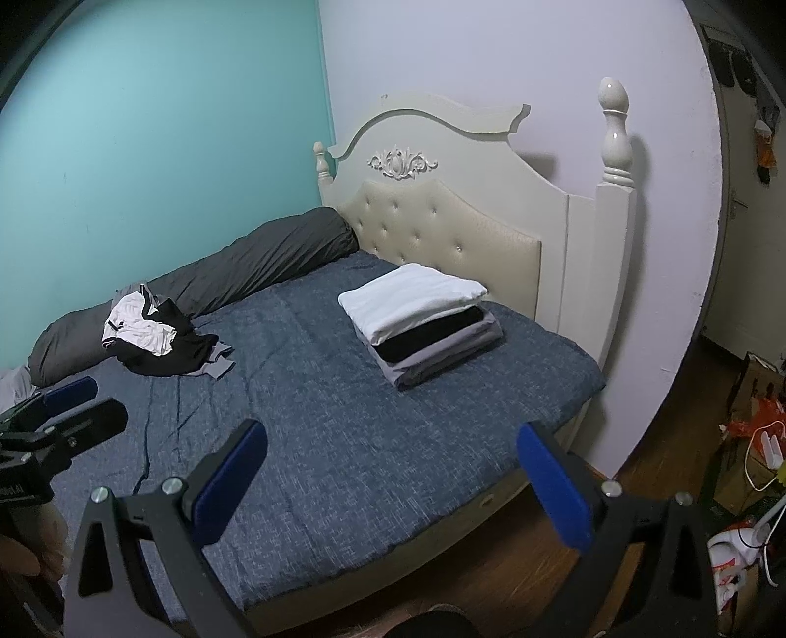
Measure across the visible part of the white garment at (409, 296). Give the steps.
Actual size ≈ 22.1 cm
Endpoints: (352, 320), (458, 277)
Size in the image = √((458 - 352)² + (320 - 277)²) = 114 px
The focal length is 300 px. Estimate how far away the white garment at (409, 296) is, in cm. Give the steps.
Distance from the camera = focal length × actual size / size in the image = 300 × 22.1 / 114 = 58.2 cm
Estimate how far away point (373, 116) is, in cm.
76.4
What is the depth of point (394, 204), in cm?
89.0
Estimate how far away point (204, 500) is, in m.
0.062
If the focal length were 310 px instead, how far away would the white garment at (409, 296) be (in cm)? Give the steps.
Distance from the camera = focal length × actual size / size in the image = 310 × 22.1 / 114 = 60.1 cm
